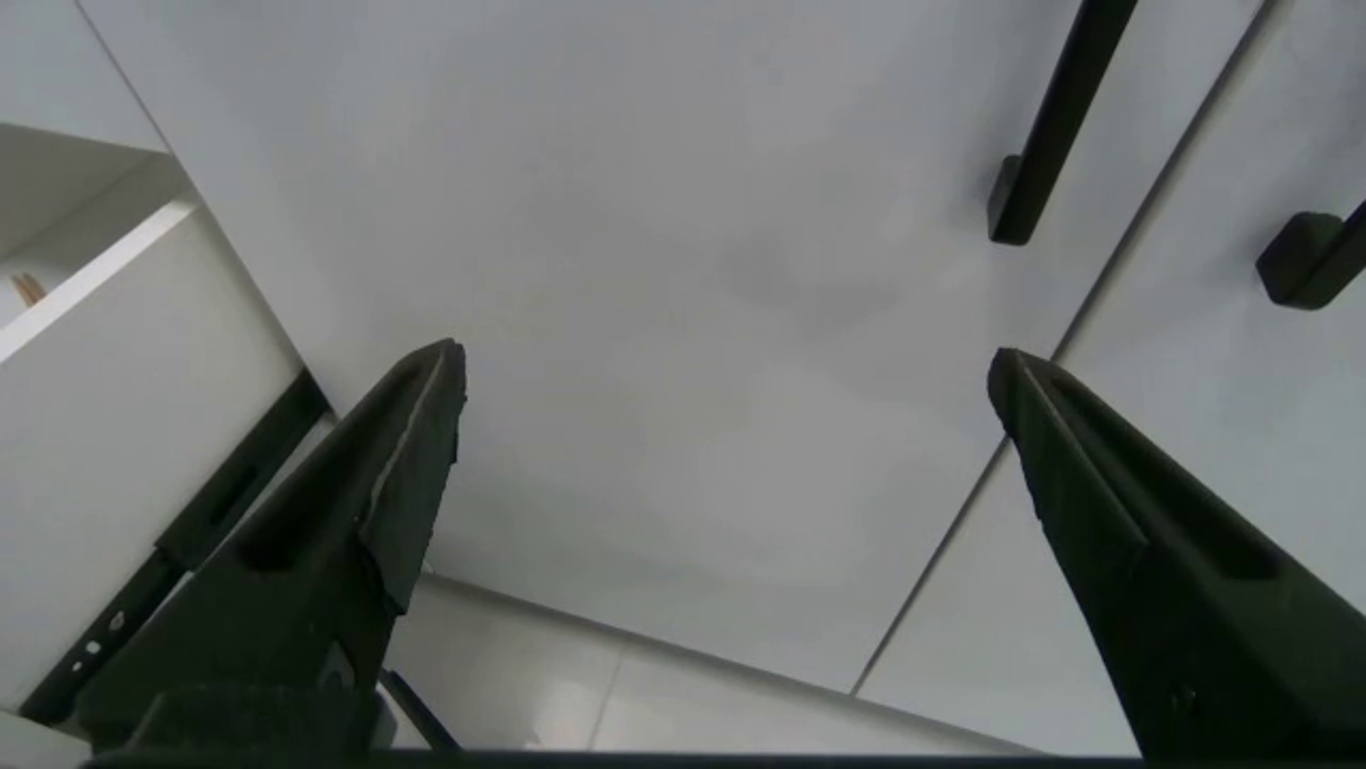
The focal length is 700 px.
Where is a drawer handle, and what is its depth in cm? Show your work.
Location: (1311, 259)
Edge pixels: (1311, 214), (1311, 308)
Size in the image = 308 - 214 = 94 px
Physical size ≈ 2.8 cm
Distance from the camera = focal length · physical size / size in the image = 700 · 2.8 / 94 = 20.9 cm
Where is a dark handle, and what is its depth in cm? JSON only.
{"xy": [1027, 180], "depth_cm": 21.5}
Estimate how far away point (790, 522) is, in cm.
43.1
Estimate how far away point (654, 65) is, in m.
0.236
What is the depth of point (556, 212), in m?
0.297
